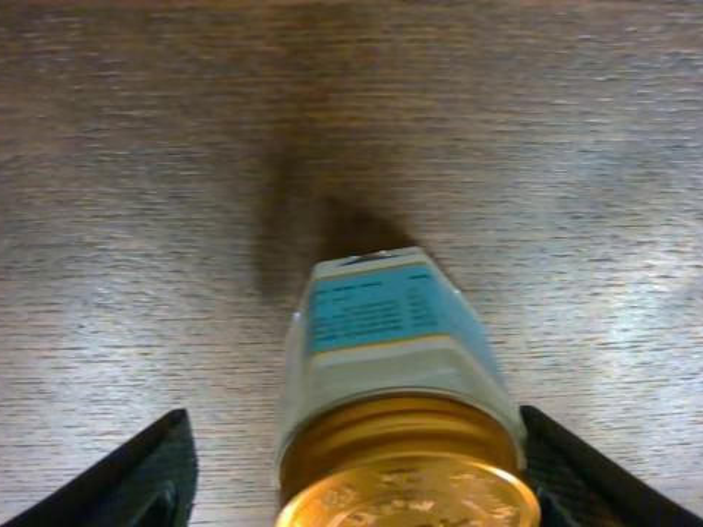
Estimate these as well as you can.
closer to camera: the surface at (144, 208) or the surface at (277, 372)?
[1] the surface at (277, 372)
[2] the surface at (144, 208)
2
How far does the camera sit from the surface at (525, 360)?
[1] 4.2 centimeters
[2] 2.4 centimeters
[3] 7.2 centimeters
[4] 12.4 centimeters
4
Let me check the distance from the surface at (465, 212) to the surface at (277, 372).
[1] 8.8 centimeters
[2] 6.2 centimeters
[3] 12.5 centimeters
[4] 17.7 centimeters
2
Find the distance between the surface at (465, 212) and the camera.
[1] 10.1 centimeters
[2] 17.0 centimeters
1
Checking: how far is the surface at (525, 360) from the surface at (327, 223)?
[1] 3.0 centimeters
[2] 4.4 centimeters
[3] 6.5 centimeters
3
